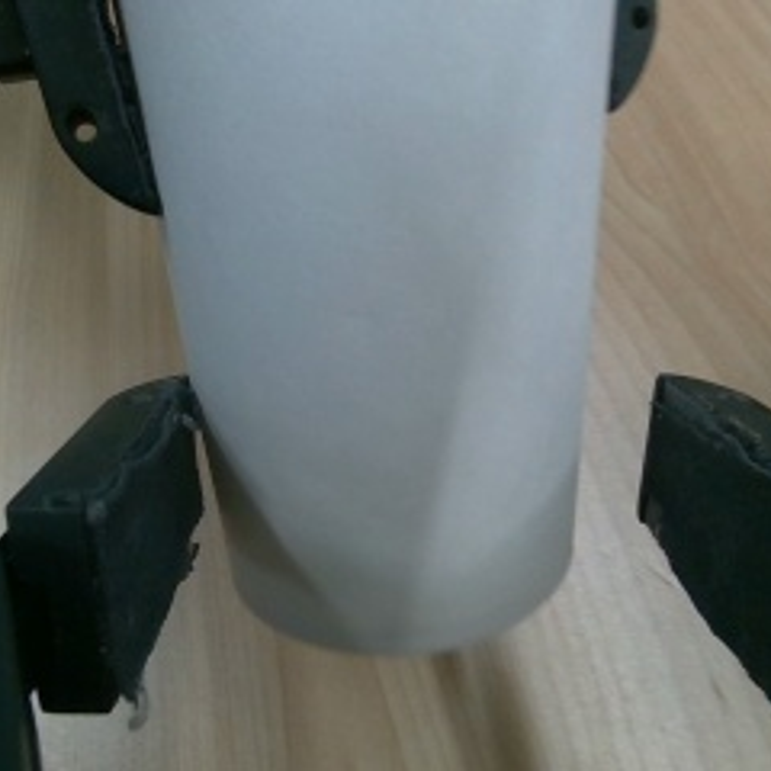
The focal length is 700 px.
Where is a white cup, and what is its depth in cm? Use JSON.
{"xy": [377, 126], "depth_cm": 6.5}
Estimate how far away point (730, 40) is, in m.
0.267
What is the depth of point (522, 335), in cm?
7.5
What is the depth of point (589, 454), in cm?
18.0
